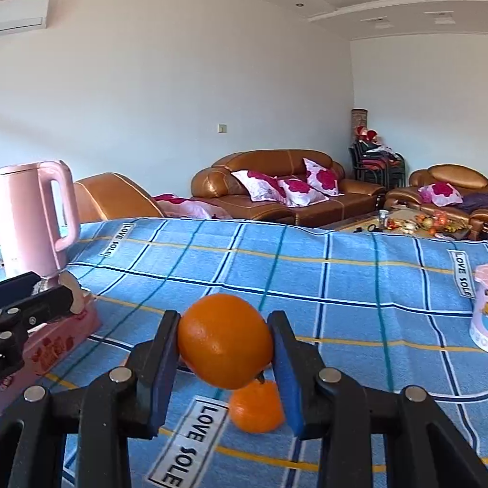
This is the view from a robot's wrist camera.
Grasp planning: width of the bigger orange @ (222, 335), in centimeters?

3.5 centimeters.

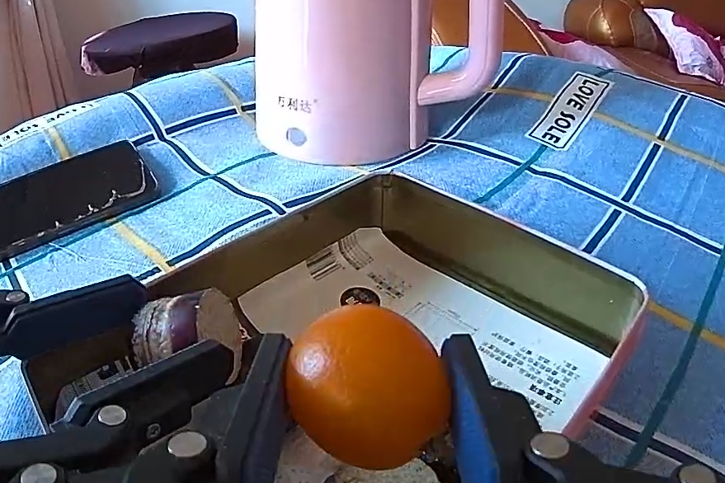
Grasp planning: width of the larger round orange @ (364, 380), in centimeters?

3.3 centimeters.

